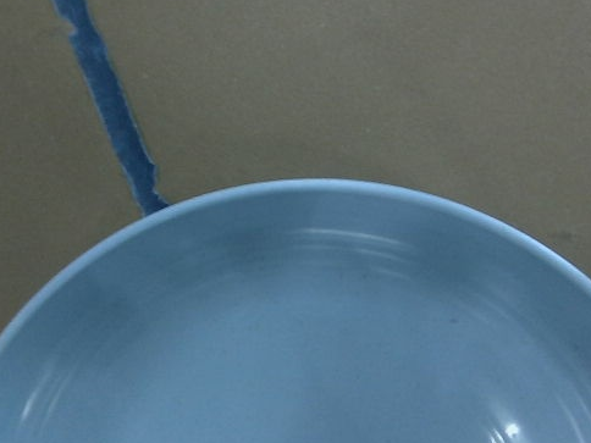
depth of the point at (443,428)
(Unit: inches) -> 6.1 in.
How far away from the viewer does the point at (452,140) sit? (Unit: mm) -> 166 mm.
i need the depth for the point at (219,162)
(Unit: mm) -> 169 mm.
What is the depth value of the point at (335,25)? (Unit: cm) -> 17.1 cm.
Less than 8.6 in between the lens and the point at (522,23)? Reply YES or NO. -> YES.
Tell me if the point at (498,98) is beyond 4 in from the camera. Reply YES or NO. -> YES.
